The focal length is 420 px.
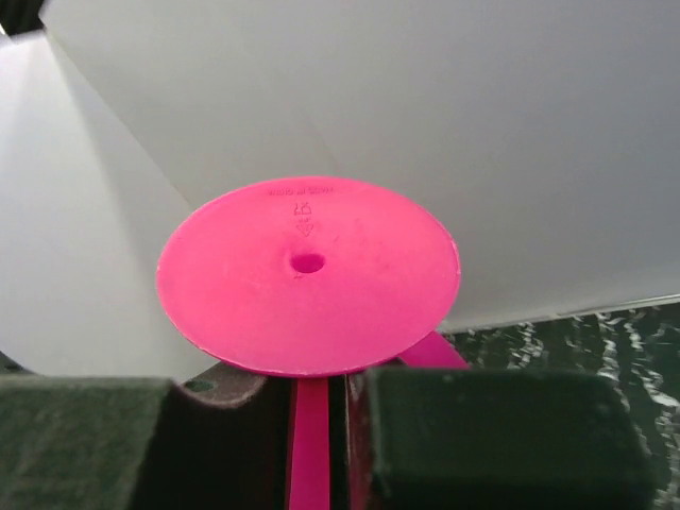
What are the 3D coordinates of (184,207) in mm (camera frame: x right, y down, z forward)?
(-376, -123, 1002)

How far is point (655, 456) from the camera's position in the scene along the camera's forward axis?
1.529ft

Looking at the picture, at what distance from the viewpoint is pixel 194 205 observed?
1.027 m

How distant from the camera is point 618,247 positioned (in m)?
0.634

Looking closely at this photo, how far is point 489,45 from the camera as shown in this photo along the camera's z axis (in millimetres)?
555

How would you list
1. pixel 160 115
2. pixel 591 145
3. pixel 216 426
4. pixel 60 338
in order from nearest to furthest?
pixel 216 426 < pixel 591 145 < pixel 60 338 < pixel 160 115

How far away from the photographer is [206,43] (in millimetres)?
742

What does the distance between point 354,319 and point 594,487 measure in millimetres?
61

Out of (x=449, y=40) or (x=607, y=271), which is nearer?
(x=449, y=40)

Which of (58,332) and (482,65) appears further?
(58,332)

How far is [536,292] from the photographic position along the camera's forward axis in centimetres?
74.4

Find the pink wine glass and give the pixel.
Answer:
(319,308)

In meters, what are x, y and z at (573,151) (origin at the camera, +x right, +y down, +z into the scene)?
(0.329, -0.152, 0.586)

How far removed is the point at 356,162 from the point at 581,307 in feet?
1.517

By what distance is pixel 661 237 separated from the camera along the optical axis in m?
0.599

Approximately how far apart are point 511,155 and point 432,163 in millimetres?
124

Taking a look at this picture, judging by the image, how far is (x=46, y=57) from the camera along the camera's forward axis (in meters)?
0.849

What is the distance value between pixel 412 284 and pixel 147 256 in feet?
3.033
